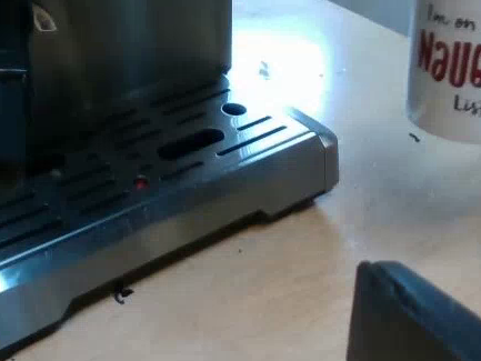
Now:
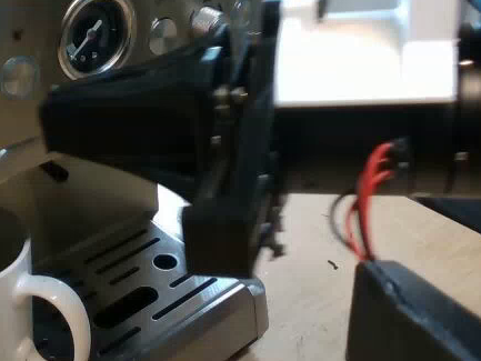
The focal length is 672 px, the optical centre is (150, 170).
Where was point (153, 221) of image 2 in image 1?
[226, 75]
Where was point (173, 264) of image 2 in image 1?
[243, 112]
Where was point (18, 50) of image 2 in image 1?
out of view
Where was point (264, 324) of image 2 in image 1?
[334, 177]
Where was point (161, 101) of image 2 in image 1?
out of view
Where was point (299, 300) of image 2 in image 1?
[374, 166]
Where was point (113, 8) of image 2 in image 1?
out of view
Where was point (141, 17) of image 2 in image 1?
out of view
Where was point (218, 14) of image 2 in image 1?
out of view
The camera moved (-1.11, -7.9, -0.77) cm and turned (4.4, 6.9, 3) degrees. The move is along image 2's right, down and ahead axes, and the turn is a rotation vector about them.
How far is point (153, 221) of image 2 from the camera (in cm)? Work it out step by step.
In image 1: (226, 75)
Lens distortion: small
Corrected for the turn = (226, 75) rotated by (-4.4, -6.9, -3) degrees = (141, 126)
Shift in y = 126 − 221 = -95 px
Pixels from centre = 126 − 170 = -44 px
Depth = (focal length × move down − pixels from centre × move ahead) / shift = (672 × (-7.9) − (-44) × (-0.77)) / (-95) = (-5308.8 − 33.88) / (-95) = -5342.68 / (-95) = 56.2 cm
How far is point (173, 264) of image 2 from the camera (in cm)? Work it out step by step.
In image 1: (243, 112)
Lens distortion: small
Corrected for the turn = (243, 112) rotated by (-4.4, -6.9, -3) degrees = (160, 161)
Shift in y = 161 − 264 = -103 px
Pixels from centre = 161 − 170 = -9 px
Depth = (focal length × move down − pixels from centre × move ahead) / shift = (672 × (-7.9) − (-9) × (-0.77)) / (-103) = (-5308.8 − 6.93) / (-103) = -5315.73 / (-103) = 51.6 cm
